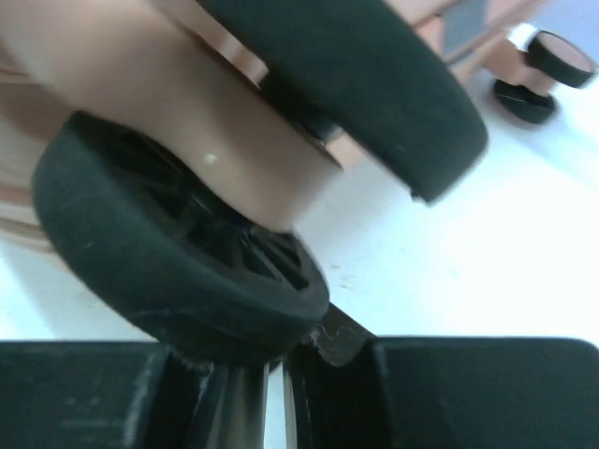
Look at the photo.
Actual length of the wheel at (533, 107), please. around 1.9 inches
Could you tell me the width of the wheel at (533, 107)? around 0.9 inches
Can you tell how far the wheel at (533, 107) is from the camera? around 12.5 inches
